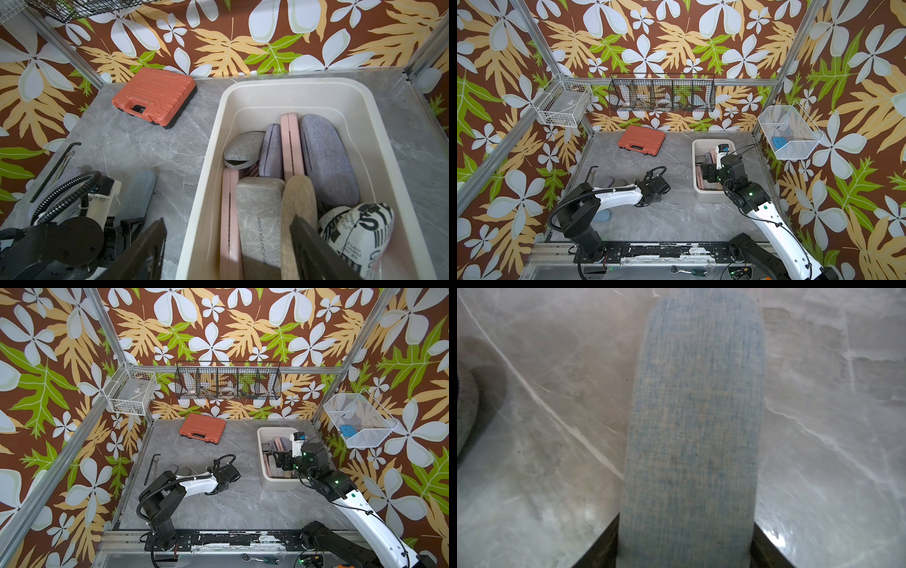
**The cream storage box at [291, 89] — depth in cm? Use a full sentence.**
Measured from the camera, the cream storage box at [291, 89] is 27.6 centimeters away.

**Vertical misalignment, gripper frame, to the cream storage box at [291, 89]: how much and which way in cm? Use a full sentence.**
Looking through the wrist camera, the vertical separation between the gripper's forward line and the cream storage box at [291, 89] is 3.8 centimeters up.

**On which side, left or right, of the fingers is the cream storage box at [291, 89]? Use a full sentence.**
In the photo, the cream storage box at [291, 89] is found to the right of the gripper.

